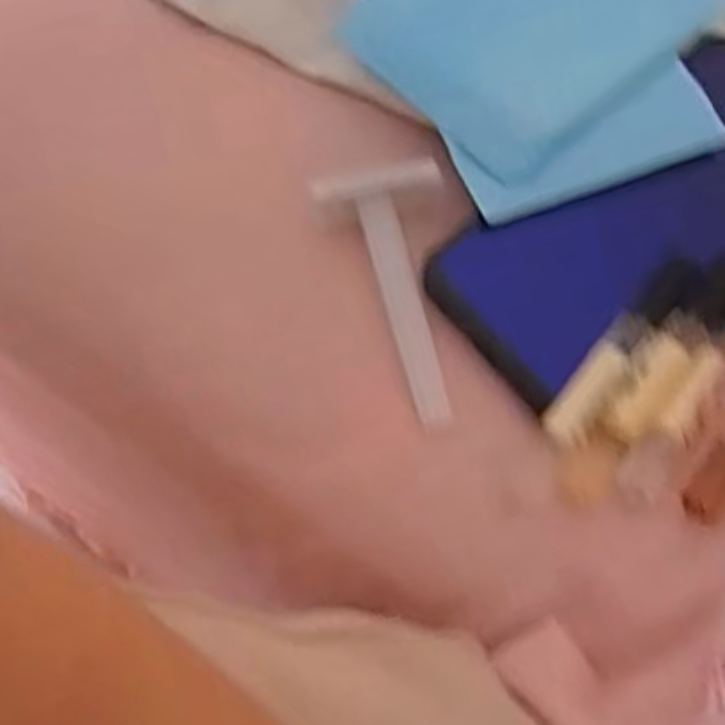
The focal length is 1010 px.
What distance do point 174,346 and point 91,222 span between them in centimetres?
5.9

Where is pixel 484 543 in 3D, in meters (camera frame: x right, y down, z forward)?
(0.039, 0.057, 0.318)

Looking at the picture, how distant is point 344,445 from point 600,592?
0.313ft

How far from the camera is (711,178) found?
1.215ft

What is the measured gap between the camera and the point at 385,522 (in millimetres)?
328

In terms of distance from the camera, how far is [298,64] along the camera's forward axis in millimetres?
404

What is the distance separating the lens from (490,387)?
1.120 ft

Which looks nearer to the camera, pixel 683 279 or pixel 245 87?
pixel 683 279

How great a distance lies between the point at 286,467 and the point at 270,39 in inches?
6.84

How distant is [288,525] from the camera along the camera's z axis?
347 millimetres

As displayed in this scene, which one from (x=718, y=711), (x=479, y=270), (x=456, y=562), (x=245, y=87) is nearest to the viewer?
(x=718, y=711)

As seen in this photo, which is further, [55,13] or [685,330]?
[55,13]

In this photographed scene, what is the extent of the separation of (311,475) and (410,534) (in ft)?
0.129

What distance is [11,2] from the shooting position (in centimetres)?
42.8

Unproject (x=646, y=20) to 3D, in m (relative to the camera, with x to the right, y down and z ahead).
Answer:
(0.108, -0.131, 0.378)

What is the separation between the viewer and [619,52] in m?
0.372

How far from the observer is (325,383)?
34.7cm

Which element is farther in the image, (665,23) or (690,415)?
(665,23)

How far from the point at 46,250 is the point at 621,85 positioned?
0.218 meters

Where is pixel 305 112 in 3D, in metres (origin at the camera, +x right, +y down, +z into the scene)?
(-0.021, -0.095, 0.392)

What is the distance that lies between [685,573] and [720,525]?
0.019m

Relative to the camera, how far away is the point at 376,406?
342 millimetres

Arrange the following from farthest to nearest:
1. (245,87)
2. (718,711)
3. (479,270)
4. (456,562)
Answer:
(245,87) → (479,270) → (456,562) → (718,711)
